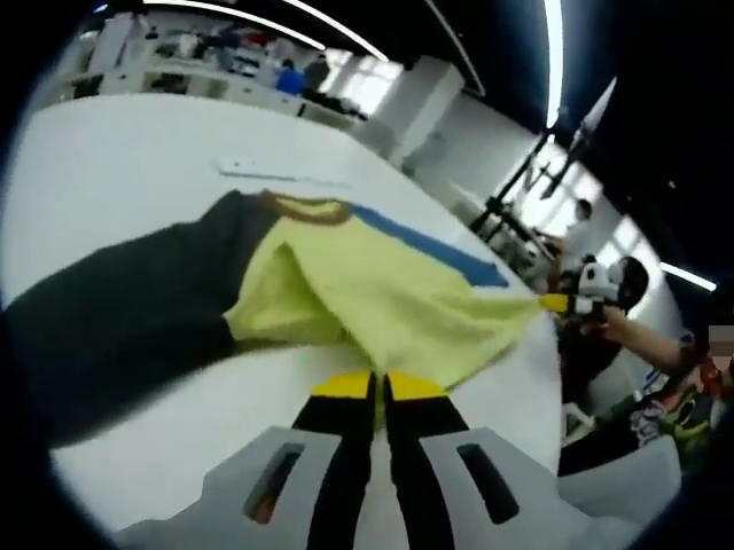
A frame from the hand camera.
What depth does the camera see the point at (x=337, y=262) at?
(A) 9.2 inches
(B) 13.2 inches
(A)
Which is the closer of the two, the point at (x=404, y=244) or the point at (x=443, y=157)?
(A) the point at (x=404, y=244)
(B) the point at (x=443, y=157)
(A)
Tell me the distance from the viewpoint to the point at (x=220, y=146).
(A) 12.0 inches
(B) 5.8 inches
(A)
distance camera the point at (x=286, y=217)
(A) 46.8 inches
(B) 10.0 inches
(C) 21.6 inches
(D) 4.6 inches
(B)
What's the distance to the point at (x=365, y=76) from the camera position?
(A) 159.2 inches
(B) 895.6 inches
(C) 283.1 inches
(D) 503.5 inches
(A)
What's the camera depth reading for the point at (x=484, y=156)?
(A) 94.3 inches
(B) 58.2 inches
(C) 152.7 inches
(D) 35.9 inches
(C)
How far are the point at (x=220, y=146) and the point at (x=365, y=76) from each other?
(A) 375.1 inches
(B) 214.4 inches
(B)
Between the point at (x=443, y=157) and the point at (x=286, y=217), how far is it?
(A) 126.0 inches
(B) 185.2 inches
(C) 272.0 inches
(B)
